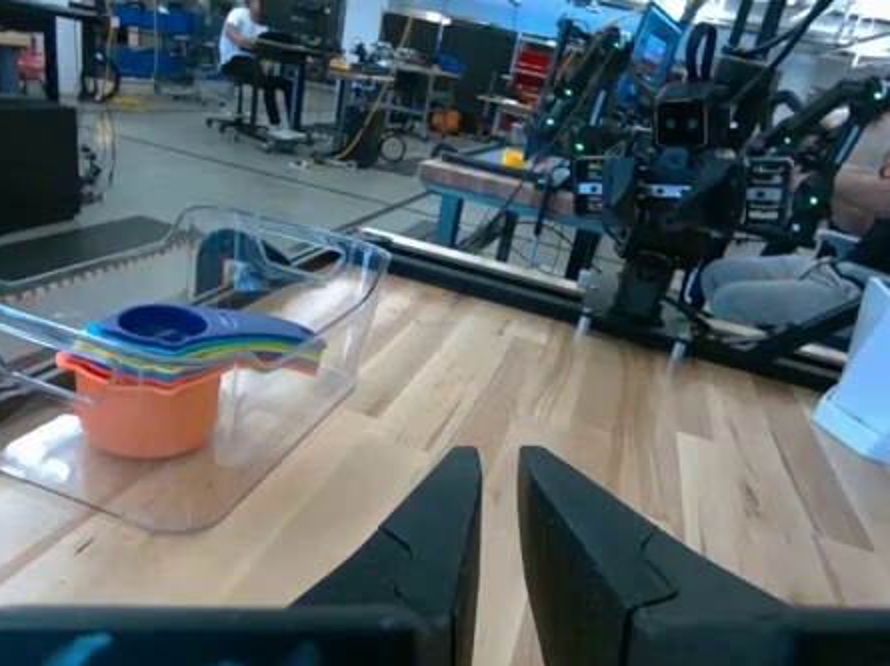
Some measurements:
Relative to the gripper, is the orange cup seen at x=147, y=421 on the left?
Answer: yes
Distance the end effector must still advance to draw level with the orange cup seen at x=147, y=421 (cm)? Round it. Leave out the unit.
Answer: 23
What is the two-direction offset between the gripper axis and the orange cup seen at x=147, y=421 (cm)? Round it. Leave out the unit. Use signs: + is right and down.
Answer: (-18, 10)
